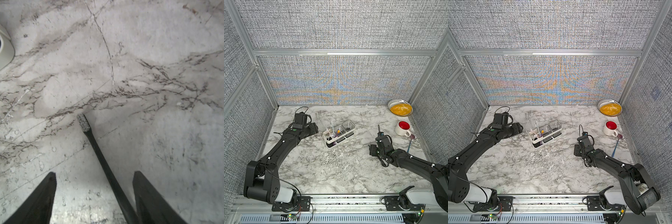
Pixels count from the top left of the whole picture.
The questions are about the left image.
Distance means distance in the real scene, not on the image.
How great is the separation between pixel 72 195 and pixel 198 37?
22.0 cm

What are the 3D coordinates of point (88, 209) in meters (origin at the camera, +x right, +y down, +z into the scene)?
(-0.025, 0.093, 0.128)

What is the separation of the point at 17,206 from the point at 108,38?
21.5 centimetres

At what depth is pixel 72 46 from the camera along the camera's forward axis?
16.1 cm

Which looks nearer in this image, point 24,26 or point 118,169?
point 118,169

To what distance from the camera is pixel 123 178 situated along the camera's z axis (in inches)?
5.27

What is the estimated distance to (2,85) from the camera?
0.15 m

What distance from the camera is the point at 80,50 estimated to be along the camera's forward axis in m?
0.16

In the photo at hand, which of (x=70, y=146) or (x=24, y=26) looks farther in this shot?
(x=24, y=26)

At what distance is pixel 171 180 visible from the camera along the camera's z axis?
134 millimetres

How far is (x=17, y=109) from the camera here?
14.6cm

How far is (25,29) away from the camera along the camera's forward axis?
168 millimetres

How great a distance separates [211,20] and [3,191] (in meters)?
0.31

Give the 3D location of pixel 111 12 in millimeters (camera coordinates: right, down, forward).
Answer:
(-1, -127, 170)

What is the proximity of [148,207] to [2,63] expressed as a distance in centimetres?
21.6

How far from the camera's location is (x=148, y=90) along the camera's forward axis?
0.15 metres
